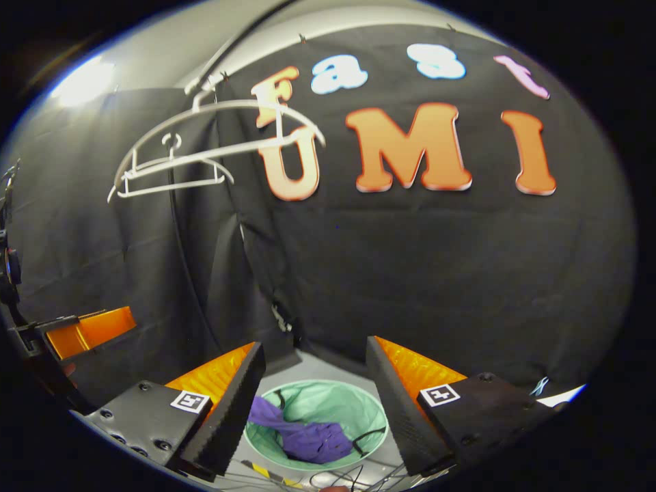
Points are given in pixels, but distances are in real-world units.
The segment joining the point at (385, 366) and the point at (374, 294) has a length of 79.3cm.
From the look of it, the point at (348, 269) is 90.7cm from the camera.
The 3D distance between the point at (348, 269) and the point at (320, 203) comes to 33.5cm.
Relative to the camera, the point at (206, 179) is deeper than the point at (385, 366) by 95.9cm.
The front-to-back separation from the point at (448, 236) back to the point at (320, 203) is 21.7cm.
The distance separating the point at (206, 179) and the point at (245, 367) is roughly 127.1cm.
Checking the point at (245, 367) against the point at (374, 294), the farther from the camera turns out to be the point at (374, 294).
